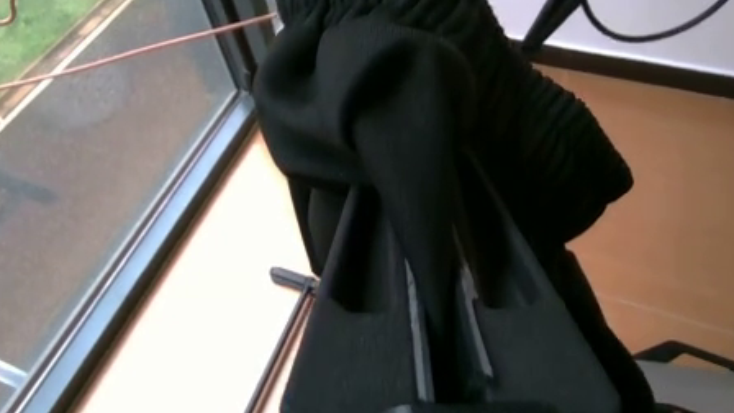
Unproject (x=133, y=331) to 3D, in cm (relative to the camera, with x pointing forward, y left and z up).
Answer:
(146.0, 62.3, -33.5)

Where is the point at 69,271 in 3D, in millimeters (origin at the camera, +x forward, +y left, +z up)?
(1419, 775, -169)

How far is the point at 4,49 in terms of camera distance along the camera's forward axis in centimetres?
104.9

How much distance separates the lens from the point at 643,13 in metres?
1.51

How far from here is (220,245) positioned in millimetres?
1579

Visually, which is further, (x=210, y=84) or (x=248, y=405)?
(x=210, y=84)

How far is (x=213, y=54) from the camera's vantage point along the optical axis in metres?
1.69

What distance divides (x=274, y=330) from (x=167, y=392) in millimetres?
295

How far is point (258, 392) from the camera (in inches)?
52.34

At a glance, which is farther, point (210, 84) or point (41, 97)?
point (210, 84)

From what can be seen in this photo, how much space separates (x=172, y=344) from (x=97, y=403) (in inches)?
8.55

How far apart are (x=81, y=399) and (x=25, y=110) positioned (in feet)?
2.39

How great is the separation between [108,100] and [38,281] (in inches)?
18.85

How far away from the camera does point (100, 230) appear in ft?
4.85

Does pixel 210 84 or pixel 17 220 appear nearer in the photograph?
pixel 17 220

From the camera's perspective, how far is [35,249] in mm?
1296

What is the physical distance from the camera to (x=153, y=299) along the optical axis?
150.6 centimetres

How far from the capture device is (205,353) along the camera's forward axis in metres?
1.40

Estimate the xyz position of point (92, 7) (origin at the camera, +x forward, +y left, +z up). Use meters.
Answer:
(1.210, 0.629, 0.458)

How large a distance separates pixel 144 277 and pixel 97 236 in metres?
0.17

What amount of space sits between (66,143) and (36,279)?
34.7 centimetres
